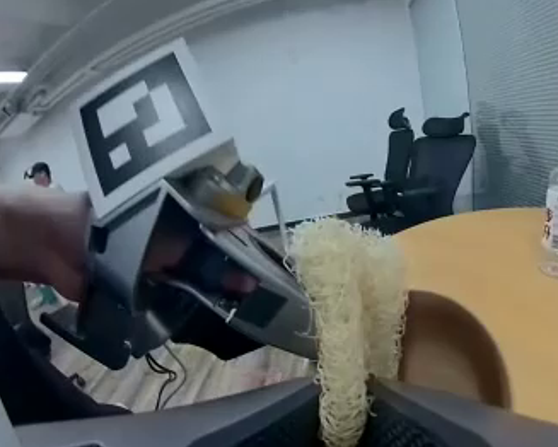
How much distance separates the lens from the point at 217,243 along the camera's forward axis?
0.375ft

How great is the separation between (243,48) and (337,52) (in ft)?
3.771

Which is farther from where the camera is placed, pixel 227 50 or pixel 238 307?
pixel 227 50

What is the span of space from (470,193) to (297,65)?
240.2 cm

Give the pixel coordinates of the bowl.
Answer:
(456,352)

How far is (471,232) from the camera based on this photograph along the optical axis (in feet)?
1.795

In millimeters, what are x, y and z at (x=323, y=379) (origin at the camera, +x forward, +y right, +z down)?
(84, 14, 58)

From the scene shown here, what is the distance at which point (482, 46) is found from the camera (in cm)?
116.2

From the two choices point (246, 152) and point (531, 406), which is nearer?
point (531, 406)

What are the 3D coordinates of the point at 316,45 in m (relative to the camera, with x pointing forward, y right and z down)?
(2.741, 0.336, -2.100)

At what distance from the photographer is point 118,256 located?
105 millimetres

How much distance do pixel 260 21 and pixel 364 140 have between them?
1.972 meters

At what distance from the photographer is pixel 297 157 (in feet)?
10.376

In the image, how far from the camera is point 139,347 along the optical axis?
133mm

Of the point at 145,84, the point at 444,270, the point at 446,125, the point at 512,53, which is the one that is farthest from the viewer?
the point at 446,125

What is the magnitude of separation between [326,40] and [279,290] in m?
3.403

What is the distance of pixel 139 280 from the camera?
0.106 metres

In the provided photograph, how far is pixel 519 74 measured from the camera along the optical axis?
0.882 meters
